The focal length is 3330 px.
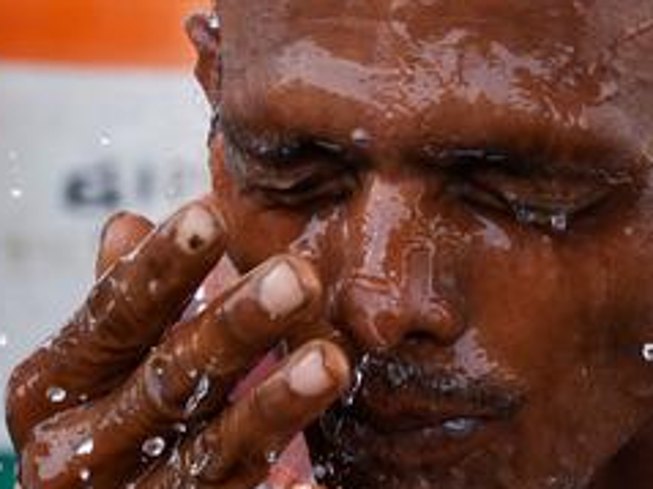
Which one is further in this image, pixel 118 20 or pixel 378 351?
pixel 118 20

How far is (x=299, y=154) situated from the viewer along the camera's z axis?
9.00 feet

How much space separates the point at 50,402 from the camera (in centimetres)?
264

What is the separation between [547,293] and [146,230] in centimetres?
33

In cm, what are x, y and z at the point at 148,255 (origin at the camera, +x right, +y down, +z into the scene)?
(-13, 1, 254)

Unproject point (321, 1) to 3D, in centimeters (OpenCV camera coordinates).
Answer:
(0, -20, 275)

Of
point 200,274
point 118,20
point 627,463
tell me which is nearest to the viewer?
point 200,274

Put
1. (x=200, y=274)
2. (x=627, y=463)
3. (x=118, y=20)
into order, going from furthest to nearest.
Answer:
(x=118, y=20), (x=627, y=463), (x=200, y=274)

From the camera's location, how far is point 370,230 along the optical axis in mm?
2651

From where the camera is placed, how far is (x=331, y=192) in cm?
273

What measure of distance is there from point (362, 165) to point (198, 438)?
301 mm

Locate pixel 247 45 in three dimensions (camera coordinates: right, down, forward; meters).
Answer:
(-0.07, -0.17, 2.80)

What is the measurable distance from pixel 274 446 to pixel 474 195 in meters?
0.33

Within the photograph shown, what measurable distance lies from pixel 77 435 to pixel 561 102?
1.58ft

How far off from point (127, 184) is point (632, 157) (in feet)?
6.59

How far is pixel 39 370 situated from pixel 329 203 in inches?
11.0

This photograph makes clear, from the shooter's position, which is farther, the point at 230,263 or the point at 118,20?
the point at 118,20

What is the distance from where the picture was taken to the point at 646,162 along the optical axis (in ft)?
9.15

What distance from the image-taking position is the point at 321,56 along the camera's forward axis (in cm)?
273

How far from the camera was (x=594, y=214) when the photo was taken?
276cm

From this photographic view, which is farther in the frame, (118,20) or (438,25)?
(118,20)

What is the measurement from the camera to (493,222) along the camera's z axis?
2703mm

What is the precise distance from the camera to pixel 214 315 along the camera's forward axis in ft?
8.09
